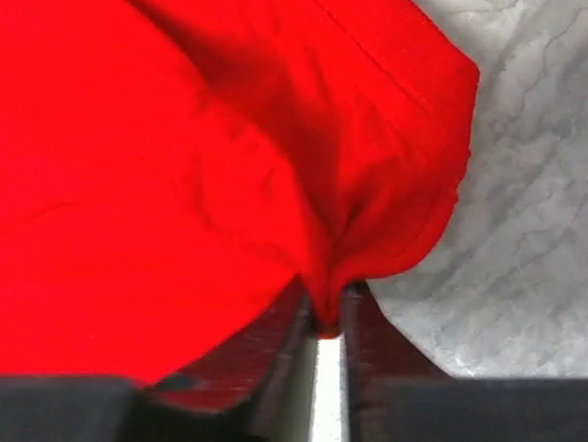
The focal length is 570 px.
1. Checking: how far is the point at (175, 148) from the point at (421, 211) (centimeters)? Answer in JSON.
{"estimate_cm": 6.1}
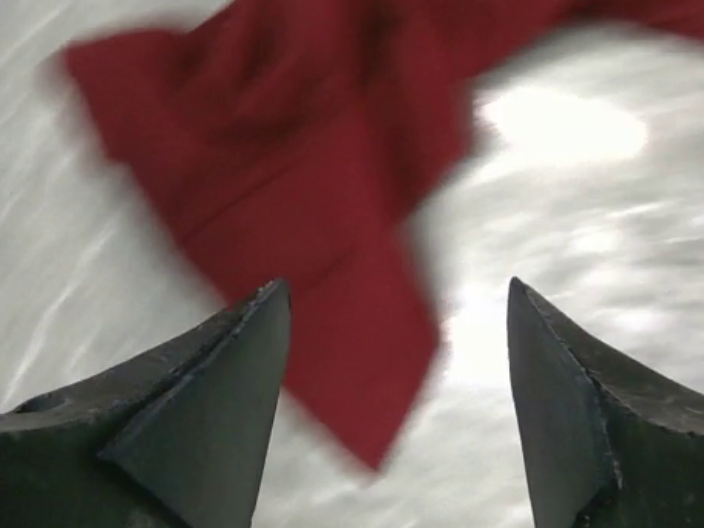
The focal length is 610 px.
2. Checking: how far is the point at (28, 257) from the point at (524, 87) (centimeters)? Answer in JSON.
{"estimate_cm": 41.4}
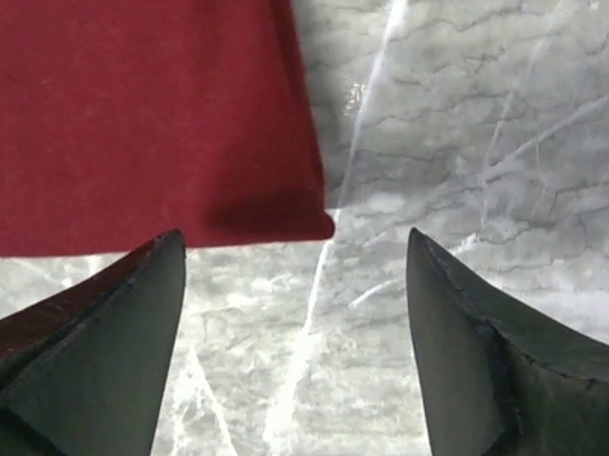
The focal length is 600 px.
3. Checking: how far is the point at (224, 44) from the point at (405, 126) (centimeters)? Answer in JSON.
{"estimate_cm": 5.1}
